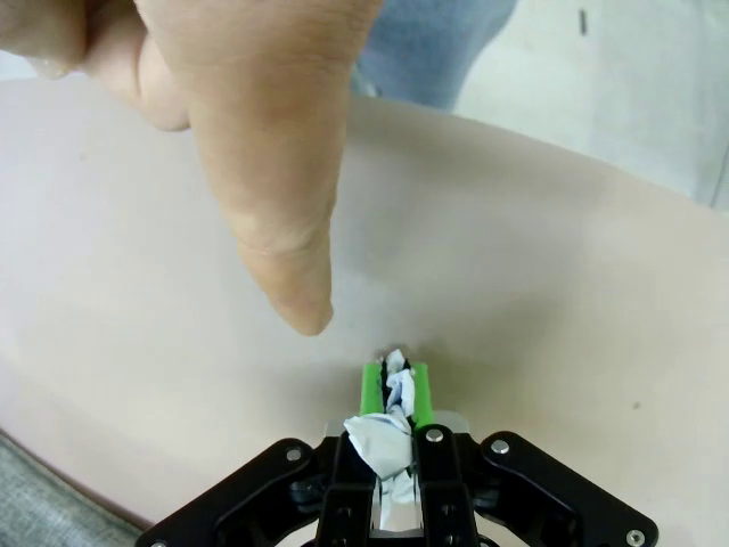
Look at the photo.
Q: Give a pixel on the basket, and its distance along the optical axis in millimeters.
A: not in view
Q: Where in the image do you see the crumpled white paper wad, and how far from the camera (in millimeters)?
A: (381, 439), 107 mm
